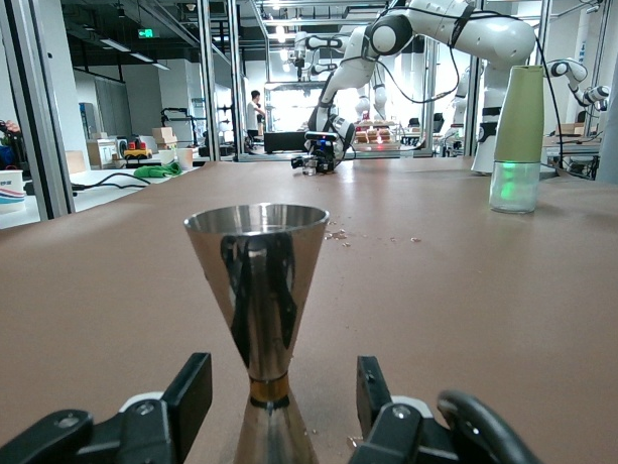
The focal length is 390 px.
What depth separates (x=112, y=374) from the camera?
24.2 centimetres

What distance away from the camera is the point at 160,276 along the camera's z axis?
409 millimetres

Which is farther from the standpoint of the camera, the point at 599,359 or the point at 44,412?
the point at 599,359

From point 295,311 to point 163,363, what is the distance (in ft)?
0.535

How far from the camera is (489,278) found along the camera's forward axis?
38.0cm

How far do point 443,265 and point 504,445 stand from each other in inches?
13.21

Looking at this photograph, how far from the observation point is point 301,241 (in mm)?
118

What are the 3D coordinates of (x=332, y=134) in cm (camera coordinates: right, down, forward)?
(7.6, -31.7, 128.1)

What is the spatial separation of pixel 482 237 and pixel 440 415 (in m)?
0.367

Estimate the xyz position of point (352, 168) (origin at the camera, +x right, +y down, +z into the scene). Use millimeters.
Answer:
(157, -227, 1419)

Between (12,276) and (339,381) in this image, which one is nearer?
(339,381)

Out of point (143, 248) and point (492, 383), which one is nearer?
point (492, 383)

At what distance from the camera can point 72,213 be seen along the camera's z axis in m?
0.681

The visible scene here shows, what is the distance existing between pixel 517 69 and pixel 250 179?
78.0 cm

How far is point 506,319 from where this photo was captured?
0.299 metres

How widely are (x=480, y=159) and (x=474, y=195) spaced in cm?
36.7

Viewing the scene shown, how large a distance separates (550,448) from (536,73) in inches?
23.63

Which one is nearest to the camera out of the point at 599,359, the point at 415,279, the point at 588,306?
the point at 599,359

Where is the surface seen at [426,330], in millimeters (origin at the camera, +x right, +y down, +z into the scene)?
(87, 73, 287)

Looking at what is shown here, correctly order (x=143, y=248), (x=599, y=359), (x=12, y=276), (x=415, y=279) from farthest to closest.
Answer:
(x=143, y=248) → (x=12, y=276) → (x=415, y=279) → (x=599, y=359)

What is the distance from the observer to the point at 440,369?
23.9cm

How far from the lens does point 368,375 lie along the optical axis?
0.140 meters

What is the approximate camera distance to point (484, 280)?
37.5cm
